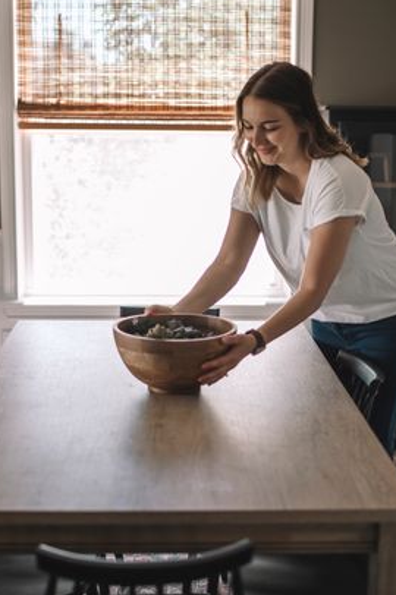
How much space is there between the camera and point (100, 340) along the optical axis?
9.29 feet

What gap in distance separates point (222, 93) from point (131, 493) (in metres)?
2.89

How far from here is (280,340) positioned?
2917mm

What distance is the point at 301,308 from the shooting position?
7.71ft

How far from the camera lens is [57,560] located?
4.89 feet

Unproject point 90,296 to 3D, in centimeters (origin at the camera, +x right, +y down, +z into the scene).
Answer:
(-48, 0, 448)

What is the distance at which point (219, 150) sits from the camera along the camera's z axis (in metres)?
4.44

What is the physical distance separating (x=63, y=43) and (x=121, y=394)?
238 centimetres

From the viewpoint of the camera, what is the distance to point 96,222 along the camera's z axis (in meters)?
4.47

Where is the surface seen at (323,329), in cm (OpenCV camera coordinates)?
(35, 9, 277)

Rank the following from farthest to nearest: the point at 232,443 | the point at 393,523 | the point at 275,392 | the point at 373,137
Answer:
the point at 373,137 > the point at 275,392 > the point at 232,443 > the point at 393,523

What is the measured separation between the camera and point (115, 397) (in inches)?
89.2

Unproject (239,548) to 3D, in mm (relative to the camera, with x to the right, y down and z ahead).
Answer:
(63, 381, 1512)

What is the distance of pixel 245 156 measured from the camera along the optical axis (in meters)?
2.65

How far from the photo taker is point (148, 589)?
293 centimetres

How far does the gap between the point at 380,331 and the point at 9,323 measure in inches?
87.9

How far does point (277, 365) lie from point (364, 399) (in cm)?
25

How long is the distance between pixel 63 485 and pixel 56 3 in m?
2.97

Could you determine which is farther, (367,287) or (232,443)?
(367,287)

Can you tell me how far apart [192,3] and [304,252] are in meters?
1.98

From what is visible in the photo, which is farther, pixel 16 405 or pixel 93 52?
pixel 93 52

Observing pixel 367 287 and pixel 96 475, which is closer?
pixel 96 475

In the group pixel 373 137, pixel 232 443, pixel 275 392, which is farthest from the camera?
pixel 373 137
